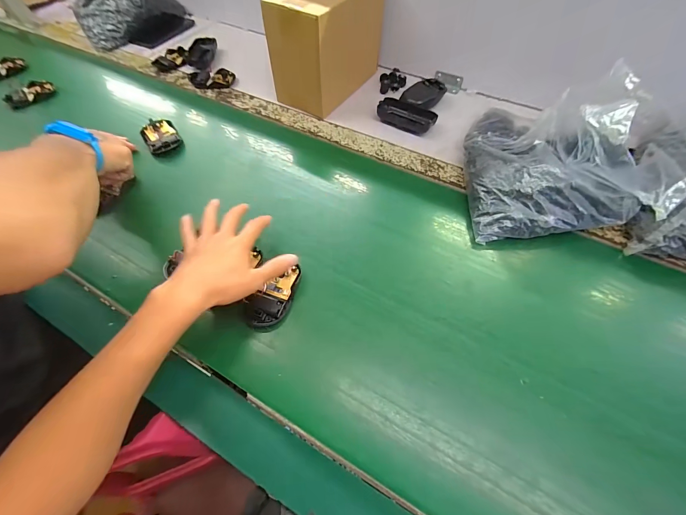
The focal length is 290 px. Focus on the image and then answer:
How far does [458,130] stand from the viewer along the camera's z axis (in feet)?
1.758

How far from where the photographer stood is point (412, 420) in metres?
0.304

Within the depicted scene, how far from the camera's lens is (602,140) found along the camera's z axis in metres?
0.337

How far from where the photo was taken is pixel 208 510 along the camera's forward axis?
0.937 meters

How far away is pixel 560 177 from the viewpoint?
38.8cm

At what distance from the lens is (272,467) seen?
0.284 meters

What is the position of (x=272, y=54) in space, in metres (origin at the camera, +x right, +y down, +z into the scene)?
(-0.128, -0.371, 0.533)

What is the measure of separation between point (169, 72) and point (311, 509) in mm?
847

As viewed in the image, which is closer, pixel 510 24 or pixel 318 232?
pixel 318 232

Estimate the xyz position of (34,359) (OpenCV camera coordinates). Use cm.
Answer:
(-39.4, 12.9, 37.4)

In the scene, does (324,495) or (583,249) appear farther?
(583,249)

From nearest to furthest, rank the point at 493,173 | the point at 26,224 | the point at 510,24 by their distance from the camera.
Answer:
the point at 26,224 < the point at 493,173 < the point at 510,24

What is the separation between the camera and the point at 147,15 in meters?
0.763

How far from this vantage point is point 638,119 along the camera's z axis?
0.499 m

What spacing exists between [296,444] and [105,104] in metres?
0.918

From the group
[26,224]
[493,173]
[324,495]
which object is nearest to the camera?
[26,224]

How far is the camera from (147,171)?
0.517m

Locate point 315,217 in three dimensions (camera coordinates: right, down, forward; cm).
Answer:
(-4.2, -6.3, 45.6)

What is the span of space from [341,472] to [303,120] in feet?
1.835

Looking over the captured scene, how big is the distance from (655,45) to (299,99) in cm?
76.0

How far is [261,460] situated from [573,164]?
51.0 centimetres

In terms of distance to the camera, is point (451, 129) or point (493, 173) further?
point (451, 129)

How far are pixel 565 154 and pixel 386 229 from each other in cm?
26.6
